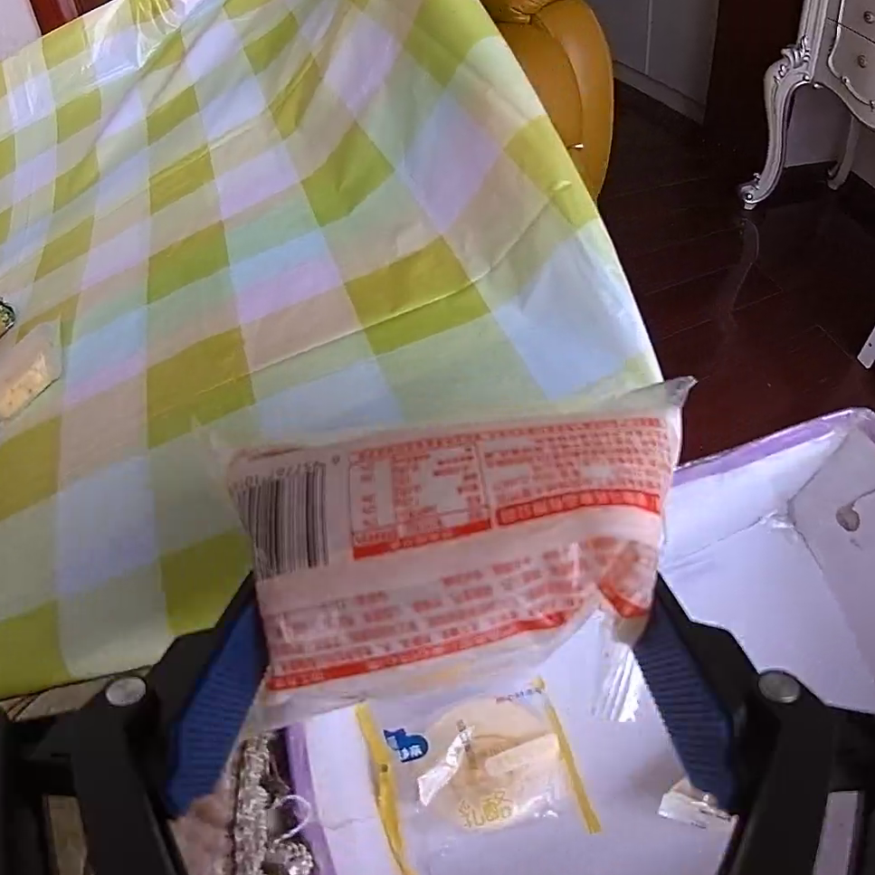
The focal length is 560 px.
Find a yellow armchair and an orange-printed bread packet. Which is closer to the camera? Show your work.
Yellow armchair: at (538, 0), depth: about 80.4 cm
Orange-printed bread packet: at (418, 559), depth: about 9.8 cm
Depths: 9.8 < 80.4
Closer: orange-printed bread packet
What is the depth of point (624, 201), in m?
1.300
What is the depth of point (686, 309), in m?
1.071
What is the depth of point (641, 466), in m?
0.104
